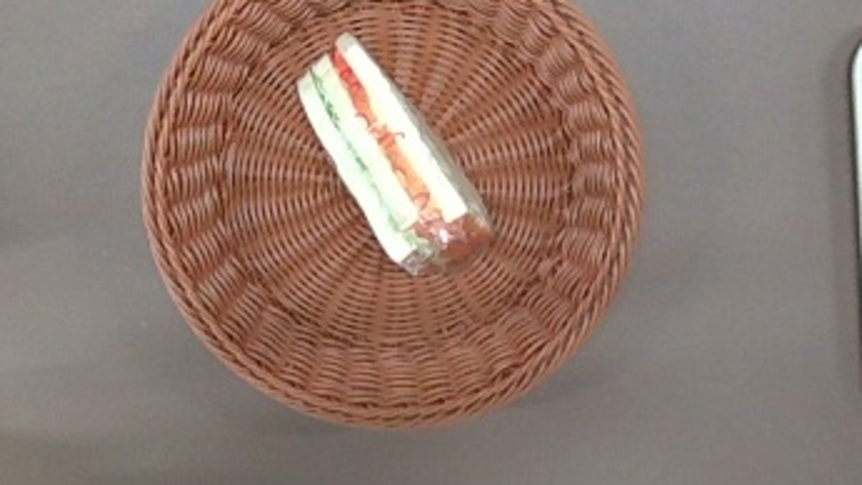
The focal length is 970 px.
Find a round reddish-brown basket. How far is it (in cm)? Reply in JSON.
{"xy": [276, 273], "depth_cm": 61.9}
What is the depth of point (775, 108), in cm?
60.8
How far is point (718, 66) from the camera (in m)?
0.603
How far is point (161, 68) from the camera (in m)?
0.605
